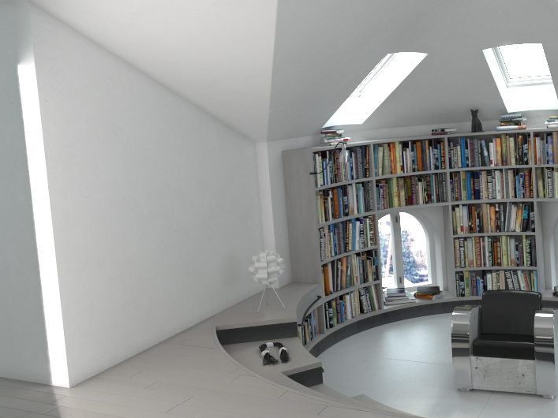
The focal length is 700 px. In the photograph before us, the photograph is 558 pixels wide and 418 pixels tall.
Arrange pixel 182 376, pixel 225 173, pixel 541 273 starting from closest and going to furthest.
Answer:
pixel 182 376
pixel 225 173
pixel 541 273

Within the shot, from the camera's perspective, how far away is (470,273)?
8.02 meters

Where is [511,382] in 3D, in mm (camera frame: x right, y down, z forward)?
(1895, 1419, 5717)

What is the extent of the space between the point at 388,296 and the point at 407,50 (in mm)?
2914

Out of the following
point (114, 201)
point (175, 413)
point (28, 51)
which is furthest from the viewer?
point (114, 201)

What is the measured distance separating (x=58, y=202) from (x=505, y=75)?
510 cm

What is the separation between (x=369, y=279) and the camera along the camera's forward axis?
306 inches

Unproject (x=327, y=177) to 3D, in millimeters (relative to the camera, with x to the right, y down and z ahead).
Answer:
(501, -325, 7245)

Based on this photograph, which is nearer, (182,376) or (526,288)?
(182,376)

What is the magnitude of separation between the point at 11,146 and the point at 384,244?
22258mm

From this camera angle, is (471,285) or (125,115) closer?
(125,115)

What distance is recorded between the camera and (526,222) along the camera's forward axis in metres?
7.76

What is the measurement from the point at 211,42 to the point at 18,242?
1.92 meters

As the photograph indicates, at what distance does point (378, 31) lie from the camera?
18.9ft

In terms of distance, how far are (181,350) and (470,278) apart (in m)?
3.90

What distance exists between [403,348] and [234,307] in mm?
1817

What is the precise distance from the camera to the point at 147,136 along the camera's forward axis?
5571mm

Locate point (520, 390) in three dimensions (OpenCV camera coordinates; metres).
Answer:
(1.97, 1.48, 5.69)

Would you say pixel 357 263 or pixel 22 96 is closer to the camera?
pixel 22 96

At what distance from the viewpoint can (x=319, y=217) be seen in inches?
282

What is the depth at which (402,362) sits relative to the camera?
264 inches

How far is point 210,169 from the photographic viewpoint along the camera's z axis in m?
6.29

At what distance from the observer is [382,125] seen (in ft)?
26.0
